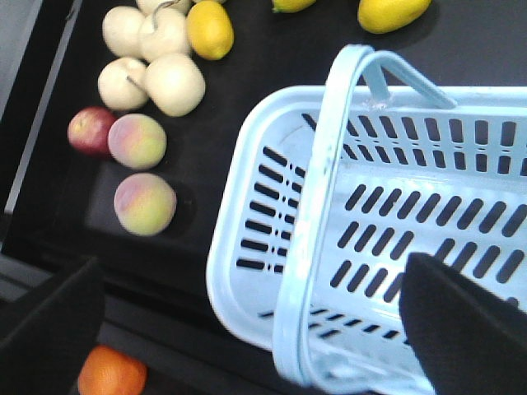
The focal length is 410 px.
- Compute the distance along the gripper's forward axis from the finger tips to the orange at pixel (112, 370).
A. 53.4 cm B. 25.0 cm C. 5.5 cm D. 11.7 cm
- B
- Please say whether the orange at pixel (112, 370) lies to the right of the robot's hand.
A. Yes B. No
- B
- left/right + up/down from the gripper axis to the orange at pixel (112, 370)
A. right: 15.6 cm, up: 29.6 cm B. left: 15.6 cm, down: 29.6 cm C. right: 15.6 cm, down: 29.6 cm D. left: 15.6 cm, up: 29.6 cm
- B
